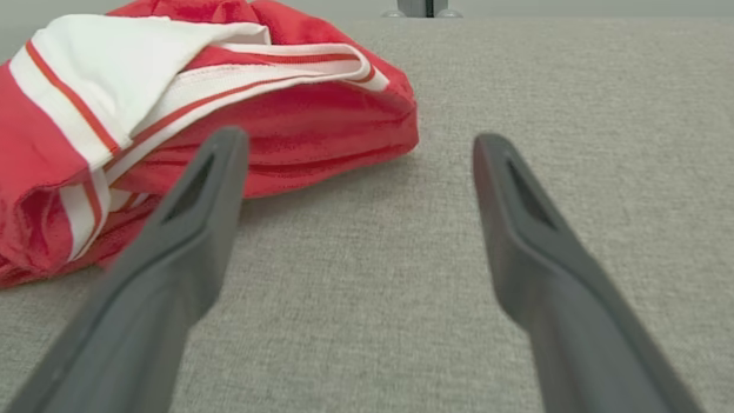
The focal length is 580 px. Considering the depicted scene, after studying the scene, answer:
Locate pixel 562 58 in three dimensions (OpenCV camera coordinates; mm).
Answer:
(118, -89, 337)

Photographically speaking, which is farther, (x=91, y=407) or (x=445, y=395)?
(x=445, y=395)

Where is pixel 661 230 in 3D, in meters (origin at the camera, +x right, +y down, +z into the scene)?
(0.114, 0.009, 0.227)

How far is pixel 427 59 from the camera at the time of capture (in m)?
0.348

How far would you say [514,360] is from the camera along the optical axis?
0.194 m

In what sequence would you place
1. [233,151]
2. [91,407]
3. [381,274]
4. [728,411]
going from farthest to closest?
[381,274] → [728,411] → [233,151] → [91,407]

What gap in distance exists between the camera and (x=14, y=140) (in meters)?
0.192

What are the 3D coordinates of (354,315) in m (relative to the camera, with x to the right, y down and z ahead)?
(-0.005, 0.038, 0.211)

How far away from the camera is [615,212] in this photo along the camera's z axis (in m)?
0.235

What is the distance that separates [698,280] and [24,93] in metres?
0.253

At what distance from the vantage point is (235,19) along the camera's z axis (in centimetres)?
30.0

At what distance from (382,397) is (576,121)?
168 millimetres

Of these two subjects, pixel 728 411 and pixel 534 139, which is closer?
pixel 728 411

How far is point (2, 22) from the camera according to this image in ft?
2.722

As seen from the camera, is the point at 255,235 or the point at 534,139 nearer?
the point at 255,235

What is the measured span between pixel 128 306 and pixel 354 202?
0.181 meters

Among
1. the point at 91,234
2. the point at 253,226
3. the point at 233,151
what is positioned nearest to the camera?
the point at 233,151

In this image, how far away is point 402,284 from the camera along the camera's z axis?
21.9 centimetres

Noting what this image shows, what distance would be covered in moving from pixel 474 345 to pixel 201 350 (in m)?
0.093

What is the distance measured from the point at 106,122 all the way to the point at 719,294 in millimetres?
218

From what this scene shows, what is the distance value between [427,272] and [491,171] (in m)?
0.129

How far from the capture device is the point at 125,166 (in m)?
0.200

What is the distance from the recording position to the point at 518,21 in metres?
0.391
